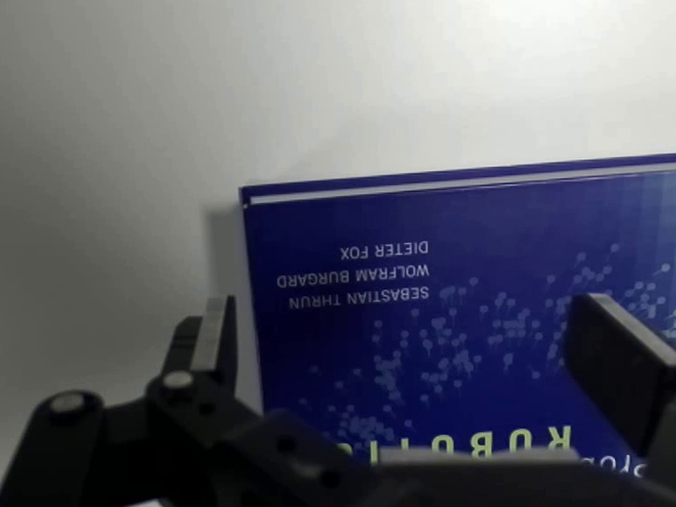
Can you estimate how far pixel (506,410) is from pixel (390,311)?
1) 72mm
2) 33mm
1) 72mm
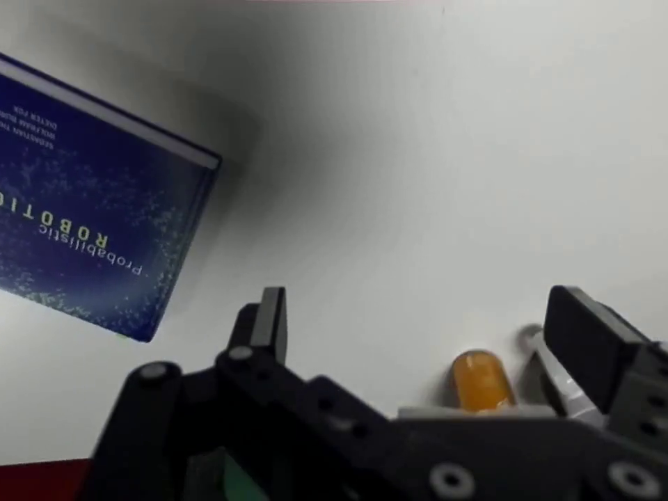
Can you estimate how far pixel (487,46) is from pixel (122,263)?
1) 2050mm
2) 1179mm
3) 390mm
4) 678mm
3) 390mm
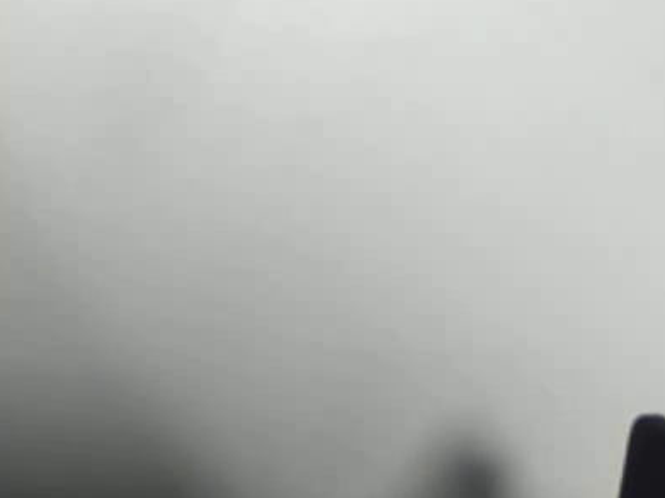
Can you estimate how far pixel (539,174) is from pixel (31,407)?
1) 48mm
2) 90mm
2) 90mm
